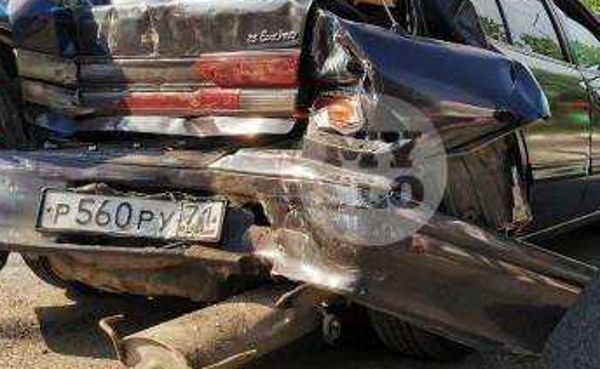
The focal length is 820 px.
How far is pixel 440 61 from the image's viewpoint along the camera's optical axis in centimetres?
254

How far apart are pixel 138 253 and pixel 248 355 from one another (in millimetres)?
470

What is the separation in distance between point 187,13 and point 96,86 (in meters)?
0.50

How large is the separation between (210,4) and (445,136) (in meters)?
0.93

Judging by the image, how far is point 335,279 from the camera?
2396mm

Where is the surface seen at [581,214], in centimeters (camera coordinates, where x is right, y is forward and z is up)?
(144, 409, -16)

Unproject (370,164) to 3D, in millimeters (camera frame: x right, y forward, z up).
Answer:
(209, 2405, 59)

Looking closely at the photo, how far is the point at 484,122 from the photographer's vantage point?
2.55m

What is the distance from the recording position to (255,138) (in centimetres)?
271

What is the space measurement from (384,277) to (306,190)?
345 mm

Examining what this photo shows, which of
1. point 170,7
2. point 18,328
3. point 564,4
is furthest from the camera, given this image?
point 564,4

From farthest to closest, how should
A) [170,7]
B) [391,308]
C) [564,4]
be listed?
[564,4]
[170,7]
[391,308]

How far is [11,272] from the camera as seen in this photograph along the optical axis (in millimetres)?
4651

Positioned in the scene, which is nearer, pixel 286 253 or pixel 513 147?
pixel 286 253

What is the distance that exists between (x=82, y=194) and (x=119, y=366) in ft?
2.22

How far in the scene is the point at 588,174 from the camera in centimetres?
396

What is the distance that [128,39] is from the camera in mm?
2984

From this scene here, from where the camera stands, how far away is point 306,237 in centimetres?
245

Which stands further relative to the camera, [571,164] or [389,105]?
[571,164]

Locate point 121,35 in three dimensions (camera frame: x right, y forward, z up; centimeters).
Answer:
(-64, 300, 54)

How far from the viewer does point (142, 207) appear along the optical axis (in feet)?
8.78

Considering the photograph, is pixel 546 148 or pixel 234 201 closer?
pixel 234 201

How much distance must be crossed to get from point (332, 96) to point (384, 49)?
0.22 m
